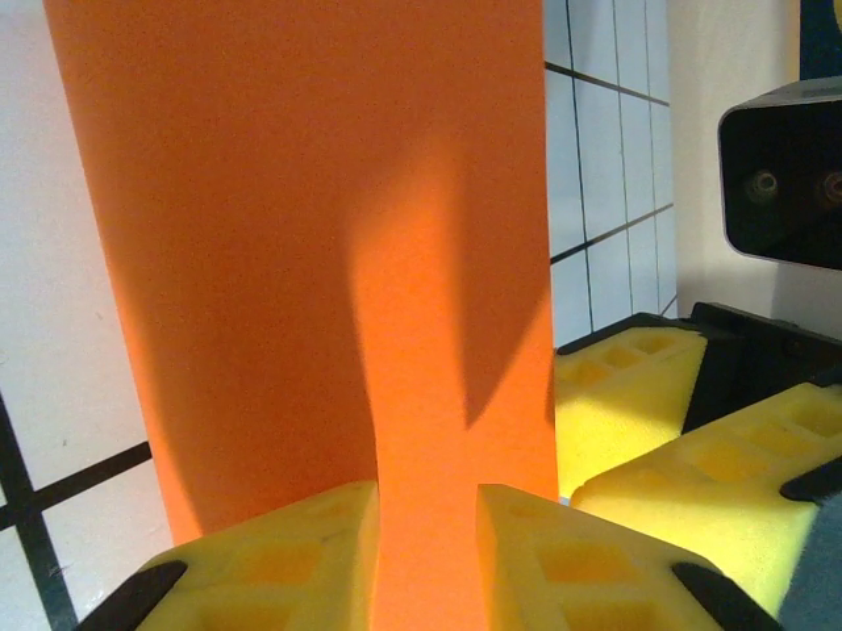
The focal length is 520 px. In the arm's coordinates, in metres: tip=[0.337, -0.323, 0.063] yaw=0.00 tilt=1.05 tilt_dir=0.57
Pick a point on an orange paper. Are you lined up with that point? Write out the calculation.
Orange paper: pixel (291, 197)
Going straight down, the gripper lands at: (404, 502)
Error right in the picture ≈ -0.022 m
Error up in the picture ≈ 0.053 m
Picture right, in the arm's axes = (cos(yaw), sin(yaw)) = (cos(0.00), sin(0.00)) = (1.000, 0.000)
Picture up, in the arm's axes = (-sin(yaw), cos(yaw)) = (0.000, 1.000)
Move = error right × picture right + error up × picture up = -0.022 × (1.000, 0.000) + 0.053 × (0.000, 1.000) = (-0.022, 0.053) m
New position = tip + move = (0.337, -0.323) + (-0.022, 0.053) = (0.315, -0.270) m
Distance to move = √((-0.022)² + 0.053²) = 0.057 m
Lined up (within 0.02 m)? 0.057 ≥ 0.02, so no
